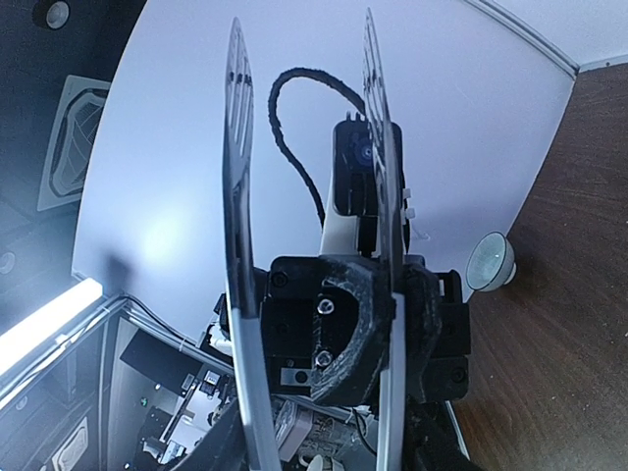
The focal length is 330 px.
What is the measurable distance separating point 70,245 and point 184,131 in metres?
2.247

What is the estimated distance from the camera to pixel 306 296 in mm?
152

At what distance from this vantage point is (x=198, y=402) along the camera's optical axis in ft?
11.889

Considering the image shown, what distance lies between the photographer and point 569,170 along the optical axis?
468mm

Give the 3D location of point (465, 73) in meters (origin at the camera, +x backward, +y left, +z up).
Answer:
(-0.577, -0.297, 0.324)

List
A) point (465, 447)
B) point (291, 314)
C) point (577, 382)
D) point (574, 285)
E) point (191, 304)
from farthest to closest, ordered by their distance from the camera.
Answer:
point (191, 304), point (465, 447), point (574, 285), point (577, 382), point (291, 314)

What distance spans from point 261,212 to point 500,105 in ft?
1.805

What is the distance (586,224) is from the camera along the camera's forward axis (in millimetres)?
390

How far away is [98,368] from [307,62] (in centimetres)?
474.5

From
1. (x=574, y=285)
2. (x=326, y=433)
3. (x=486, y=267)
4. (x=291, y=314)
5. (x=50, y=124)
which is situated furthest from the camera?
(x=50, y=124)

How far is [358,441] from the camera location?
770 mm

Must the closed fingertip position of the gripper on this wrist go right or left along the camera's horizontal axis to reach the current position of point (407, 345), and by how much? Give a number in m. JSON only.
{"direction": "right", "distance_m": 0.022}

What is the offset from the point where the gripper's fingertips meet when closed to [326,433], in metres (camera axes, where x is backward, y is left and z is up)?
(-0.714, -0.019, -0.497)

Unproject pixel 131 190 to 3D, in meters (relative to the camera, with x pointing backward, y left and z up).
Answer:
(-0.687, 0.434, 0.098)

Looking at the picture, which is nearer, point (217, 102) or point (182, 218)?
point (217, 102)

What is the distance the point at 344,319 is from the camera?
0.431 feet

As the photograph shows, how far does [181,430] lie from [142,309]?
3.463 metres

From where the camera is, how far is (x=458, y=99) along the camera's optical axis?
23.26 inches

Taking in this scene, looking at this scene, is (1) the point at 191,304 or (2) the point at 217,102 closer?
(2) the point at 217,102

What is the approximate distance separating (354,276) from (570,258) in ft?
1.564

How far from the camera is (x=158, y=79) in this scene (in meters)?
0.616

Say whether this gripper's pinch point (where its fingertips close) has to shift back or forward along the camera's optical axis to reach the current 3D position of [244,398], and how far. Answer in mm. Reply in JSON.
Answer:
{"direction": "back", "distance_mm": 19}

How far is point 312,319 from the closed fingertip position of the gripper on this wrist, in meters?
0.062

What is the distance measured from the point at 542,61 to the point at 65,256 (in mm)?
2997

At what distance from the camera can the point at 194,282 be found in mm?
736

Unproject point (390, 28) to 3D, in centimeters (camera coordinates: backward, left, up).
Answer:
(-56.4, -14.1, 40.4)

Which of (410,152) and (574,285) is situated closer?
(574,285)
